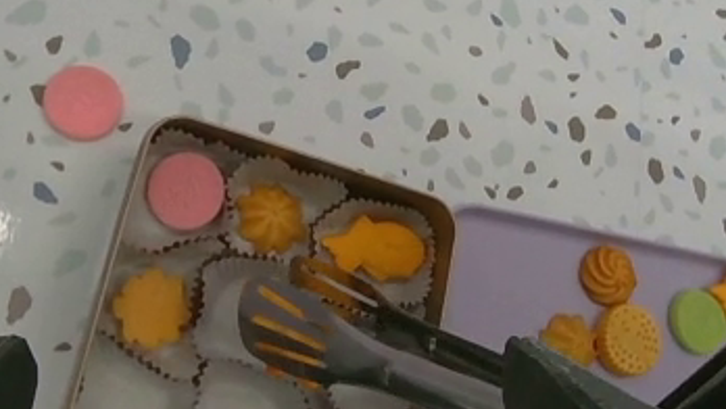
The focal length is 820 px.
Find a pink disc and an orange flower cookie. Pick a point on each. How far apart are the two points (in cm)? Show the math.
Pink disc: at (84, 103), depth ≈ 46.9 cm
Orange flower cookie: at (610, 280), depth ≈ 54.6 cm
Difference in the image plane ≈ 34.9 cm
Depth difference = 54.6 − 46.9 = 7.7 cm
Straight-line distance = √(difference in the image plane² + depth difference²) = √(34.9² + 7.7²) = 35.7 cm
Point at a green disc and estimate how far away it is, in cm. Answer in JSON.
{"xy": [697, 318], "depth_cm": 56.7}
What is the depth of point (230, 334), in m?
0.454
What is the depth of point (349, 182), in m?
0.474
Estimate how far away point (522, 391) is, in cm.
13.7
